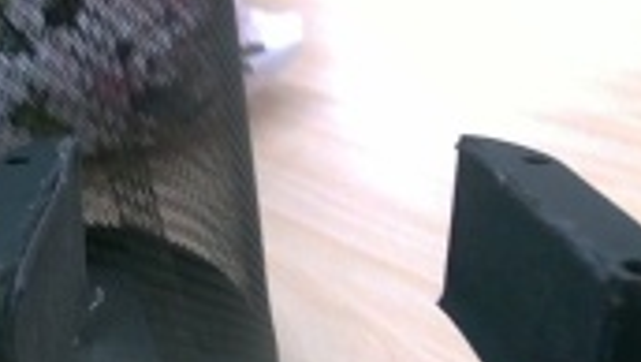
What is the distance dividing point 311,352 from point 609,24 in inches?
10.00

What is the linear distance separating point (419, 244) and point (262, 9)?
0.224 meters

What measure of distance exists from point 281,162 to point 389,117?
5.9cm

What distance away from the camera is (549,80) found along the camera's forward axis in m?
0.418

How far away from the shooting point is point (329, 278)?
335mm

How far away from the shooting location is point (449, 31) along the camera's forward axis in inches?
18.12

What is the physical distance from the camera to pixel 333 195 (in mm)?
370

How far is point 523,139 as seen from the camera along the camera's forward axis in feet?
1.268

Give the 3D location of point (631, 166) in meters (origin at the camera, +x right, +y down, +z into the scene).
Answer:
(0.129, -0.007, 0.366)

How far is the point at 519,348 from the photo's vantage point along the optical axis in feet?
0.303

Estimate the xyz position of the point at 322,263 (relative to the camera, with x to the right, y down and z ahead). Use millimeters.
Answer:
(-1, 34, 342)

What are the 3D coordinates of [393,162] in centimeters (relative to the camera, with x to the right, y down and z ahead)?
(3.2, -0.9, 38.3)

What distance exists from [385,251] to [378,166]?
54 millimetres

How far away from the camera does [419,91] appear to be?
42.2cm

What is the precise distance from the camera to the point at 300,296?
0.330m

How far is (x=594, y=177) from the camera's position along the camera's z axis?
364 millimetres
